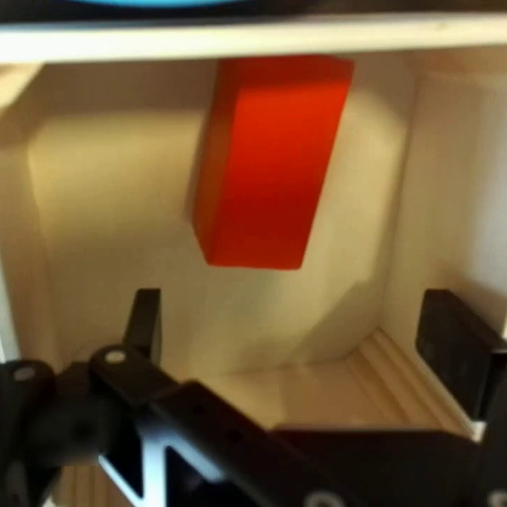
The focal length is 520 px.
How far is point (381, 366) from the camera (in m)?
0.20
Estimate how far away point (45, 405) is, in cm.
10.6
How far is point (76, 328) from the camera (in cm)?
18.4
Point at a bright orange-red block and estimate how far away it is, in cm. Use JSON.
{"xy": [273, 170], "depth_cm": 14.3}
